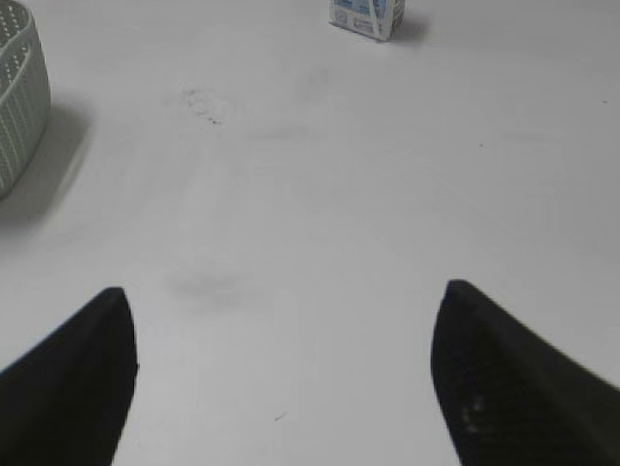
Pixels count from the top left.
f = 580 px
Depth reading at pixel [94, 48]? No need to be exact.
The depth is 52cm.
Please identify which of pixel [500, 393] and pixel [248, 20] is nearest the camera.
Pixel [500, 393], by the look of it.
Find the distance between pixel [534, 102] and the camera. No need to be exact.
47cm or so.
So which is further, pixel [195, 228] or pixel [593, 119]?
I think pixel [593, 119].
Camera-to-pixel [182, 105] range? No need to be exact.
Pixel [182, 105] sits about 47cm away.
